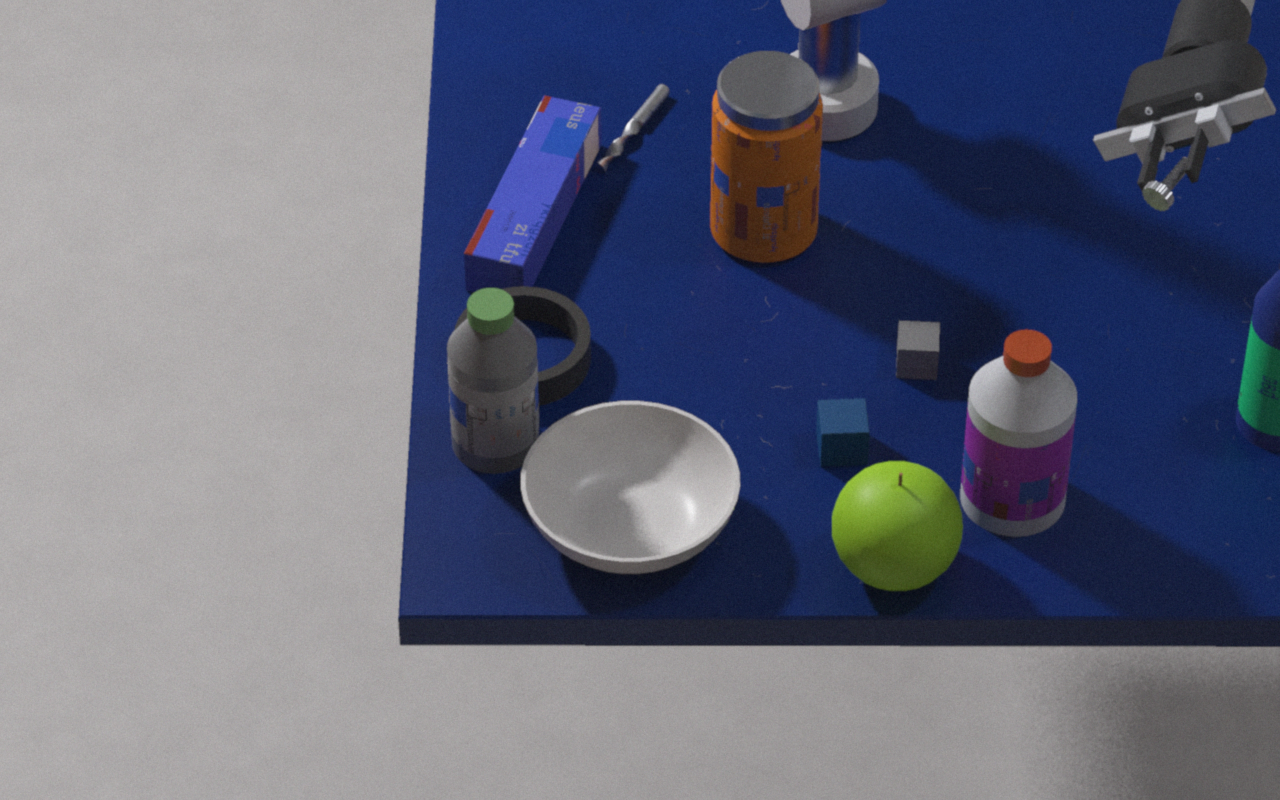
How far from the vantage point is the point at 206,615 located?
12.091 ft

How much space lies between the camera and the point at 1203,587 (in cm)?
250.1

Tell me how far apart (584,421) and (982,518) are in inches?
10.62

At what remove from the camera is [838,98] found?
109.47 inches

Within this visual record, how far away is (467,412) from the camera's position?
2.54m

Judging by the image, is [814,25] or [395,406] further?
[395,406]

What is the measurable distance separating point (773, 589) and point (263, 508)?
136.0 cm

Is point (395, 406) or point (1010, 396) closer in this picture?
point (1010, 396)

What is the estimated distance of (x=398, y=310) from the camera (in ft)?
13.04

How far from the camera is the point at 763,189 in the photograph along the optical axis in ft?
8.71

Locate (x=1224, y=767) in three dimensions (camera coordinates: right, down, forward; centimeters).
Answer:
(53.8, 33.8, 355.6)

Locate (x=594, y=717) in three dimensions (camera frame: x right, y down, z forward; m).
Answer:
(-0.042, 0.296, 3.598)

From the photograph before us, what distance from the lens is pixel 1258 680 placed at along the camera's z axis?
3.63 metres

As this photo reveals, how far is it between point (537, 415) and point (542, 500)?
0.220 feet

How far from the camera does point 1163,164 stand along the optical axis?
2.78 m

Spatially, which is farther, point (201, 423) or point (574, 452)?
point (201, 423)

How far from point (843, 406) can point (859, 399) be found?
1.3 cm
